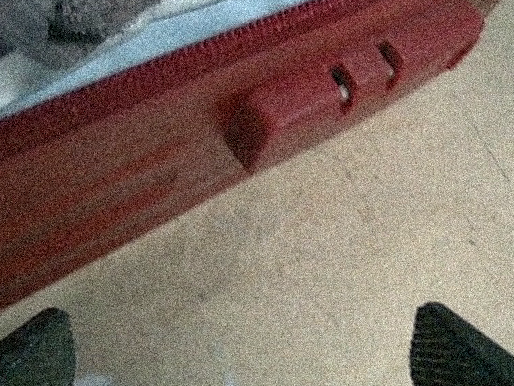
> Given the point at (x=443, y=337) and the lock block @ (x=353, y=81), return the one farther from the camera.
lock block @ (x=353, y=81)
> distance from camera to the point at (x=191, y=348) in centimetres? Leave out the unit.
19.6
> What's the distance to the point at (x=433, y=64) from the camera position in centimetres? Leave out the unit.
15.5
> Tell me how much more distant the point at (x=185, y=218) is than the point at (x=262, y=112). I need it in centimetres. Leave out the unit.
8.9
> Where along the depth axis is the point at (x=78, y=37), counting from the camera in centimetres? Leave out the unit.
15.4
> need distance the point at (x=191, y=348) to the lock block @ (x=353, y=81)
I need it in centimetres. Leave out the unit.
11.4
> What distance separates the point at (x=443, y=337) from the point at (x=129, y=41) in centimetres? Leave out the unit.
16.6
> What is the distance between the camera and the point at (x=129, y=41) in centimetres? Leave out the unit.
20.5
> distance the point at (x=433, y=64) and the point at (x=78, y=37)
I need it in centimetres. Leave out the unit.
10.5
